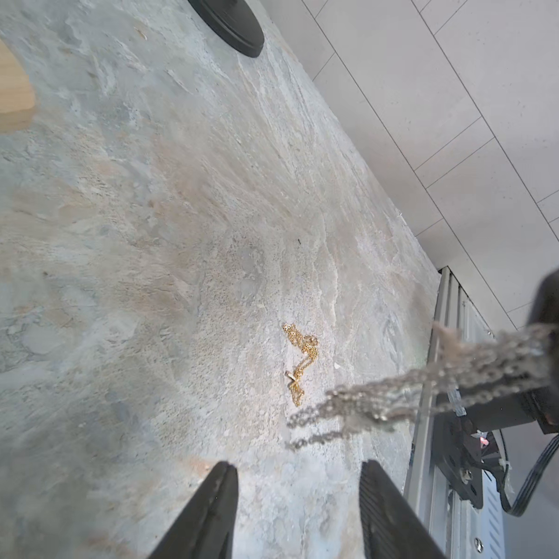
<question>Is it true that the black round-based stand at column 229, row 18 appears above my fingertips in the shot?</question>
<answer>Yes.</answer>
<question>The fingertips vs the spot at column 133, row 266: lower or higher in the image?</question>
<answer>The fingertips are lower in the image.</answer>
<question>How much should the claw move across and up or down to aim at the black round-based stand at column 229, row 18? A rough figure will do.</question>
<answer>I'd say 8 centimeters to the left and 19 centimeters up.</answer>
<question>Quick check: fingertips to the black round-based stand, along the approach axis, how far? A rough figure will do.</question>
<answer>39 centimeters in the pointing direction.</answer>
